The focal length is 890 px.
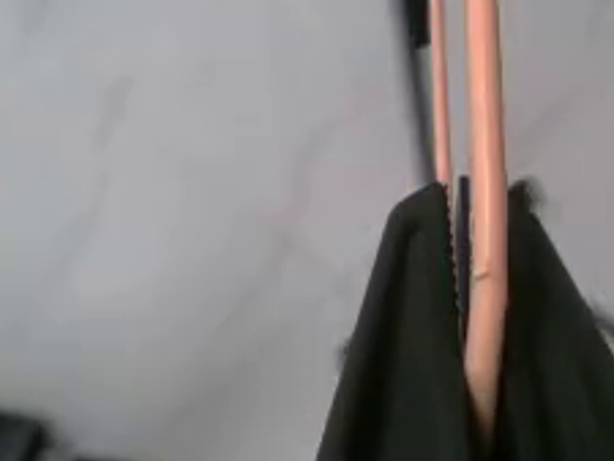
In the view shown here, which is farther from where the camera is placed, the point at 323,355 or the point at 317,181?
the point at 317,181

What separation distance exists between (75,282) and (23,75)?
0.53 m

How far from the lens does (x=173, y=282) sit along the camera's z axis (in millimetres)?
1391

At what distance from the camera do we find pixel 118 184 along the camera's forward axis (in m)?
1.53

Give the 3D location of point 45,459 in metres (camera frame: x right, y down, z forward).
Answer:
(-0.357, 0.316, 1.245)

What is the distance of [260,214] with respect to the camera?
1443mm

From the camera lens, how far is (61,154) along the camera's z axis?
1.60 meters

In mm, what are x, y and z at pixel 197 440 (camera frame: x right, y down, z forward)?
(-147, 288, 1224)

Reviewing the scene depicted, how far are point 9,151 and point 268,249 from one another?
0.55 meters

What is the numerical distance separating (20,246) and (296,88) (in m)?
0.54

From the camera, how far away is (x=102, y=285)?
1.41 m

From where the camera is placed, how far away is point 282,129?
1.54 m

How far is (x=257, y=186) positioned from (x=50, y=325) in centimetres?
39.0

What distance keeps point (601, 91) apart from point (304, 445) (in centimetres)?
77.4

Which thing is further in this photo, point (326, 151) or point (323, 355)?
point (326, 151)

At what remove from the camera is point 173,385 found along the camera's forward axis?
1.28m

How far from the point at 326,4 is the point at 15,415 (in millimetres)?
943

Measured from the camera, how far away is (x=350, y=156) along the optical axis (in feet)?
4.86

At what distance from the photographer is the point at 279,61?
5.399 ft

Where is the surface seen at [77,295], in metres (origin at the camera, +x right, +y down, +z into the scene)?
(-0.353, 0.102, 1.410)
